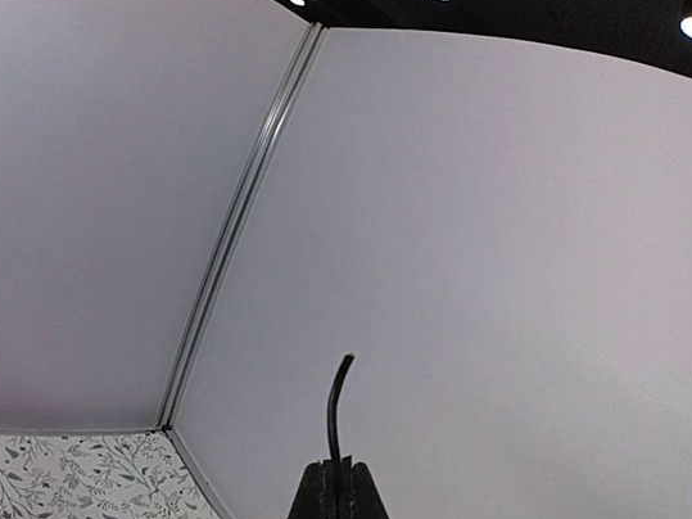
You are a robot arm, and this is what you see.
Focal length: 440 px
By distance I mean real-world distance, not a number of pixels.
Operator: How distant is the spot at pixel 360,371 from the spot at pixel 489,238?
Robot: 26.1 cm
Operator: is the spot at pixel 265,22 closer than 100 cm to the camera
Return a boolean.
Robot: True
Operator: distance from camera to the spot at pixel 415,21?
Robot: 371.5 cm
